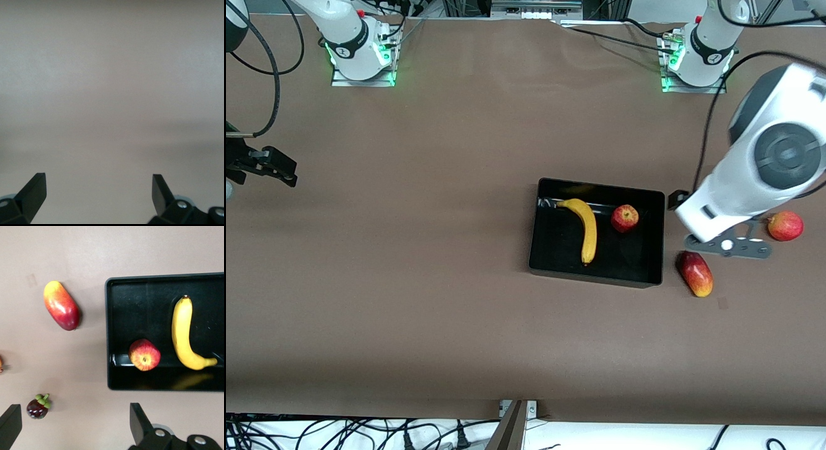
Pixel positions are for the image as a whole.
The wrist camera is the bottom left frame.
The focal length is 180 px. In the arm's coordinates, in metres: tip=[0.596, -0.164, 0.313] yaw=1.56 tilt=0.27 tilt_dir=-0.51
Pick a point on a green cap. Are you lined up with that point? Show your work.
Green cap: pixel (41, 401)
Going straight down, the gripper lands at: (101, 322)
Error right in the picture ≈ -0.167 m
Error up in the picture ≈ -0.230 m
Picture right, in the arm's axes = (cos(yaw), sin(yaw)) = (cos(1.56), sin(1.56)) = (0.011, 1.000)
Picture up, in the arm's axes = (-sin(yaw), cos(yaw)) = (-1.000, 0.011)
Move = error right × picture right + error up × picture up = -0.167 × (0.011, 1.000) + (-0.230) × (-1.000, 0.011) = (0.228, -0.170) m
Target = tip + move = (0.596, -0.164) + (0.228, -0.170) = (0.824, -0.334) m
Distance to move = √(0.228² + (-0.170)²) = 0.284 m
Lined up (within 0.02 m)? 0.284 ≥ 0.02, so no
